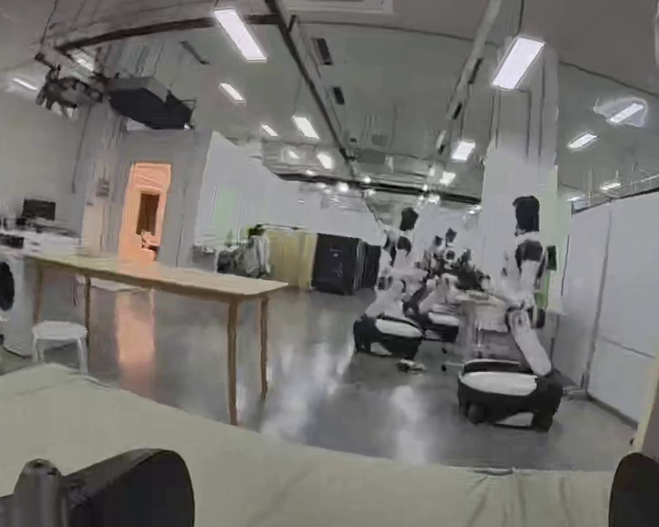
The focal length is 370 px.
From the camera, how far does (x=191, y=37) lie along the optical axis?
270.85 inches

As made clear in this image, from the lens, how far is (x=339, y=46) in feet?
22.188

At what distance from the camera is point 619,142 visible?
6556 millimetres

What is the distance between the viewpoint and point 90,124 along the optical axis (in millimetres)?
6646

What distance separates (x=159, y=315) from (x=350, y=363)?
8.950 feet

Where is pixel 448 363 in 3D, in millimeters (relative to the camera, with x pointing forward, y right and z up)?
(3545, 1189, -1019)

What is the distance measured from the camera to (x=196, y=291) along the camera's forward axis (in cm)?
181.5

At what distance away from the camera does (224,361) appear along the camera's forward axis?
3.135 meters

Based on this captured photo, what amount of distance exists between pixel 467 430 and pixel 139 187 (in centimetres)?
779.6

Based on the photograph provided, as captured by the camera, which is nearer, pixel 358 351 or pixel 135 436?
pixel 135 436

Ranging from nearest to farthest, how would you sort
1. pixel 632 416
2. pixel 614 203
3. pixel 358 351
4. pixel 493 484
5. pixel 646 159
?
pixel 493 484 → pixel 632 416 → pixel 614 203 → pixel 358 351 → pixel 646 159

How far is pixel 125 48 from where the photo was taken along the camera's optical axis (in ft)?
20.775

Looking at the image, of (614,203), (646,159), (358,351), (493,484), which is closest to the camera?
(493,484)

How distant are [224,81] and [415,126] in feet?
16.089

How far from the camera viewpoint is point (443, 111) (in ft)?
27.088

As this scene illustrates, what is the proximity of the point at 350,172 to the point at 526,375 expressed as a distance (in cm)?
728.3

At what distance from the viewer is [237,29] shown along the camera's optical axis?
3830 mm

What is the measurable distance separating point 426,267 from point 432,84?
216.94 inches

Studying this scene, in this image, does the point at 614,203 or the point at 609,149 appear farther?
the point at 609,149

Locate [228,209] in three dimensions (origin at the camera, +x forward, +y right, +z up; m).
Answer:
(8.013, -2.229, 1.183)

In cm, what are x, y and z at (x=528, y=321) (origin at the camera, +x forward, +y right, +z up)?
(216.7, 129.1, -37.8)

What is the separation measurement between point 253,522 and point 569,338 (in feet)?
11.458

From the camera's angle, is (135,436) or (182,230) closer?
(135,436)
